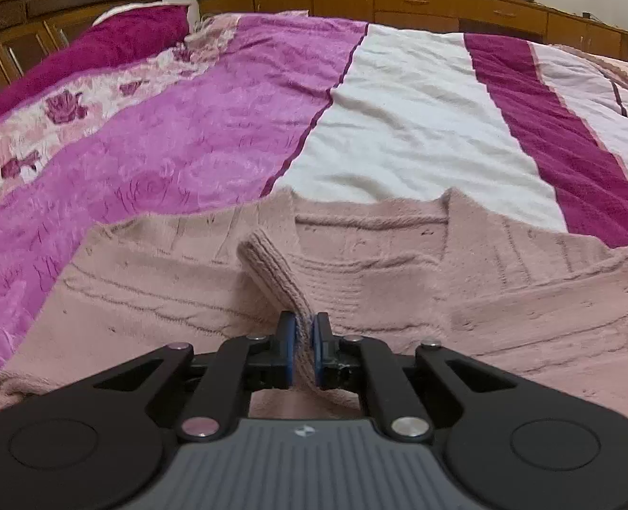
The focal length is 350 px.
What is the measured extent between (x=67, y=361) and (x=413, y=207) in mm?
276

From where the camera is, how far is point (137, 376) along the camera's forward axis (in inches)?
3.02

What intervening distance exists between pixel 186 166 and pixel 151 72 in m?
0.710

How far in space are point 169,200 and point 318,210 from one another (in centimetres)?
15.6

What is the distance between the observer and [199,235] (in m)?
0.280

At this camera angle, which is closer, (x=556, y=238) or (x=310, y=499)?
(x=310, y=499)

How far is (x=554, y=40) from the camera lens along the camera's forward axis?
1.563 meters

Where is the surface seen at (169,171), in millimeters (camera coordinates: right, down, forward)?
(-165, -94, 374)

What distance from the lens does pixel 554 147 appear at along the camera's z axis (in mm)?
387

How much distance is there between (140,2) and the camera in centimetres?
132.3

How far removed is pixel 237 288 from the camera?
22.4cm

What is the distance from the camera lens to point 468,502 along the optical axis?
38mm

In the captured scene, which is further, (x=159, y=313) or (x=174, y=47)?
(x=174, y=47)

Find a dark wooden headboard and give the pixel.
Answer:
(23, 12)

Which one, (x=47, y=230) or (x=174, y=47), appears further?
(x=174, y=47)

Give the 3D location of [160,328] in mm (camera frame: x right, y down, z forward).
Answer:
(-91, 45, 194)

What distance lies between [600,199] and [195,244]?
1.350 ft

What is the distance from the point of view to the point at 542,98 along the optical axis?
0.572 meters

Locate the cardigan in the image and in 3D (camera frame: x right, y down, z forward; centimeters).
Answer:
[165, 297], at (-9.7, 2.9, 21.8)
